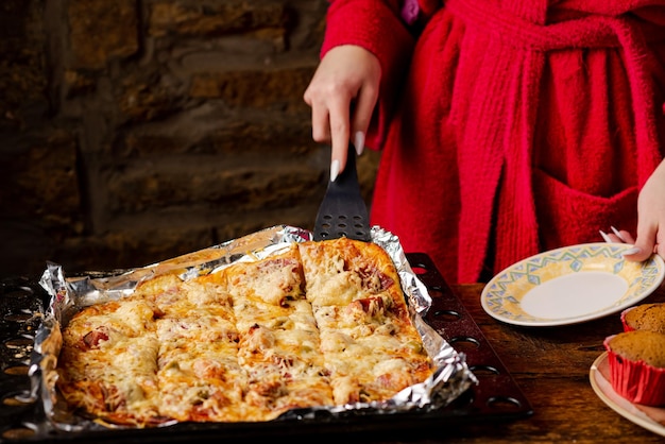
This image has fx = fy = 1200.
Roughly how long would you say the pizza is? -> 0.34 metres.
Tell me which of the pizza and the black spatula is more distant from the lens. -> The black spatula.
wondering how long the white plate located at <569, 285> is -> 0.20 metres.
